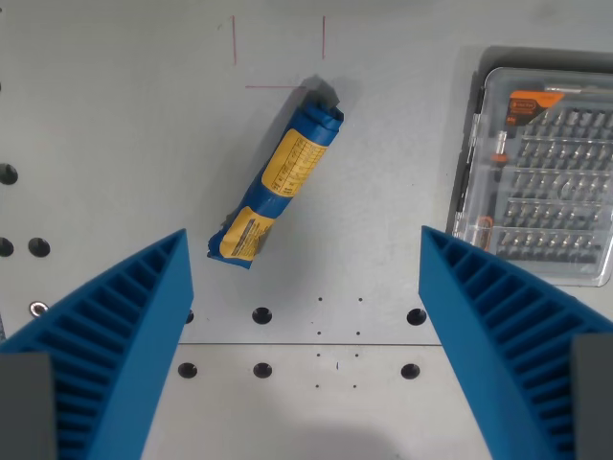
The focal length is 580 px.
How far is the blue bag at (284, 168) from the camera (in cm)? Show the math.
True size ≈ 15.2 cm
Endpoints: (224, 261), (330, 100)
Size in the image = √((330 − 224)² + (261 − 100)²) = 193 px
Distance from the camera = focal length × true size / size in the image = 580 × 15.2 / 193 = 45.7 cm
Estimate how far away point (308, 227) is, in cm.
48.9
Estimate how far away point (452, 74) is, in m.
0.436
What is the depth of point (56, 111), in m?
0.441
